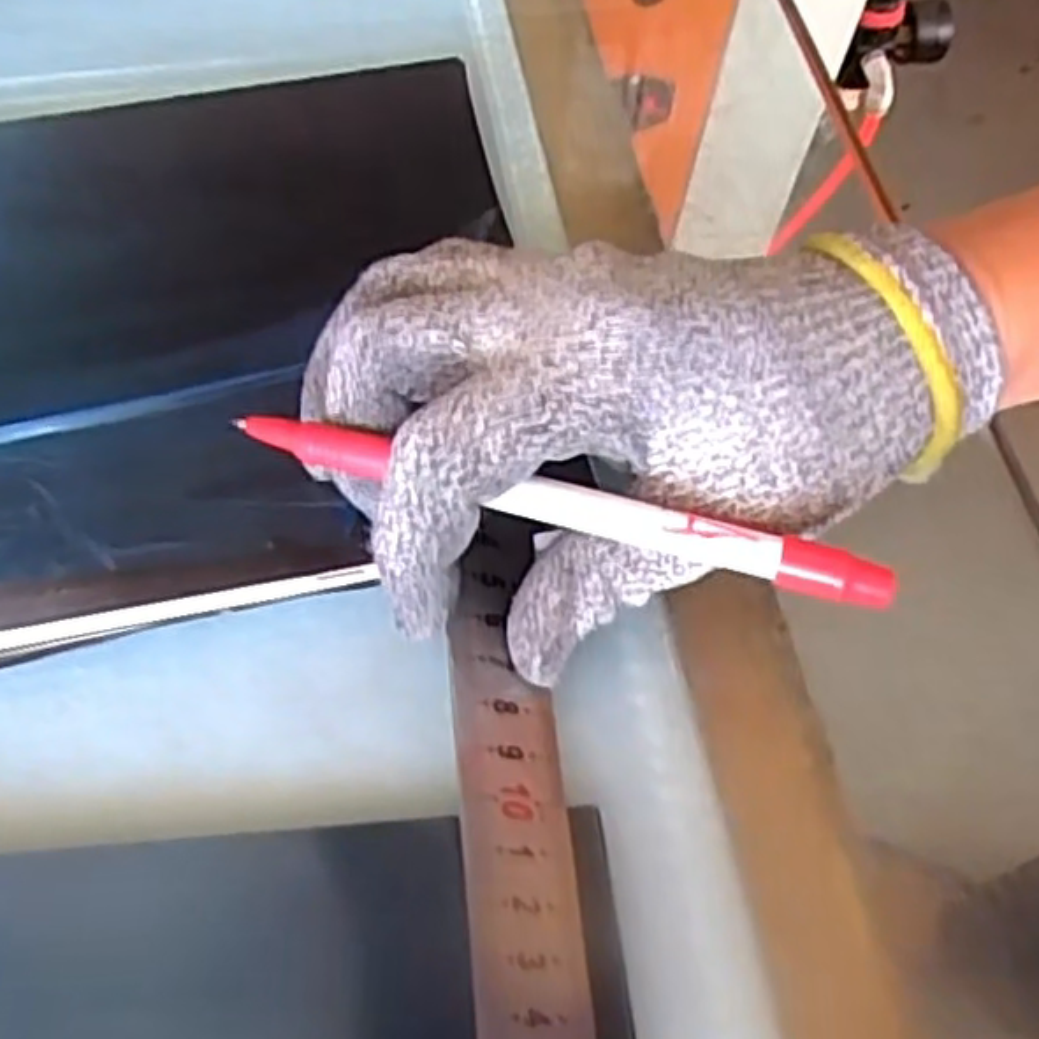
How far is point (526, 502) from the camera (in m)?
0.228
